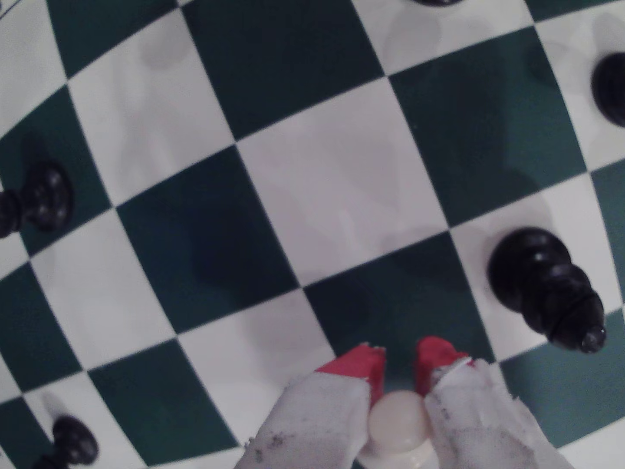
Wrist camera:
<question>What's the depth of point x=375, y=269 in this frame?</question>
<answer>It's about 0.124 m away.</answer>
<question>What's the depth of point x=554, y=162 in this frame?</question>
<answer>It's about 0.112 m away.</answer>
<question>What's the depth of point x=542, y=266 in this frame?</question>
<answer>It's about 0.107 m away.</answer>
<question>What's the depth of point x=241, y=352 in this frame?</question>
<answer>It's about 0.133 m away.</answer>
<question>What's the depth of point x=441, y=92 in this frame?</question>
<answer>It's about 0.112 m away.</answer>
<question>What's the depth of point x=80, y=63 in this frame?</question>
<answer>It's about 0.120 m away.</answer>
